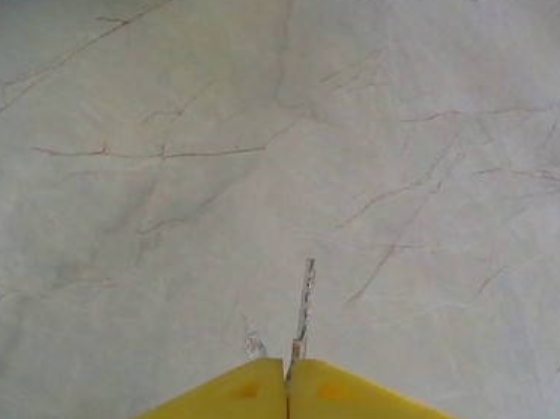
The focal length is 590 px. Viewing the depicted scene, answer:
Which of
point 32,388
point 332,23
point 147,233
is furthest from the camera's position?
point 332,23

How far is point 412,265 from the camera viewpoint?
182 mm

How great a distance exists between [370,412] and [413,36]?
17.3 centimetres

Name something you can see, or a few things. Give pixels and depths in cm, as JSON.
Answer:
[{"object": "key", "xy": [307, 292], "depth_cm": 15.9}]

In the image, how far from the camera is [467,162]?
0.209m

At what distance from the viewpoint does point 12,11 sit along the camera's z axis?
144 millimetres

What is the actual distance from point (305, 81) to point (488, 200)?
0.080m

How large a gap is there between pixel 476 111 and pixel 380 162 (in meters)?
0.058

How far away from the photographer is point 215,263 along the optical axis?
15.0 cm

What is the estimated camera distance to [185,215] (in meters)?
0.150

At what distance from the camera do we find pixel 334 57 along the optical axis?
19.3 cm

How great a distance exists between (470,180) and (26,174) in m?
0.145

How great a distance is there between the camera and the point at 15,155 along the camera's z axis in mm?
134

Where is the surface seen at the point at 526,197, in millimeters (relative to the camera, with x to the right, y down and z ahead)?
(92, -5, 219)

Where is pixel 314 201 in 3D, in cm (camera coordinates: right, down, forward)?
(1.0, -0.2, 17.1)

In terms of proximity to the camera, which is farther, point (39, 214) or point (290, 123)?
point (290, 123)

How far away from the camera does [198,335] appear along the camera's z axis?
5.58 inches
